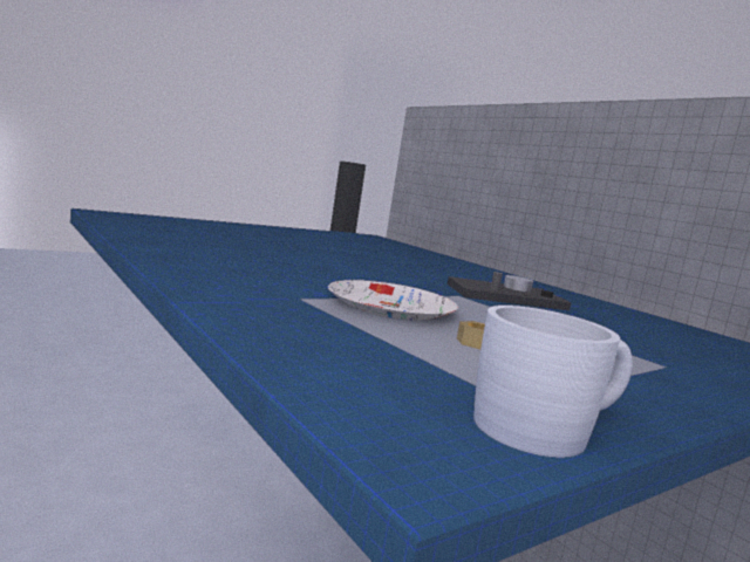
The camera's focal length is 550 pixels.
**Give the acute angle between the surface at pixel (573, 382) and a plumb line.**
2°

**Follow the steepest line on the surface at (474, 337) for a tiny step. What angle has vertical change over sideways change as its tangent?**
90°

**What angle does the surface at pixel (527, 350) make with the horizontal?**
89°

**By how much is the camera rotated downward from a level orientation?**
10°

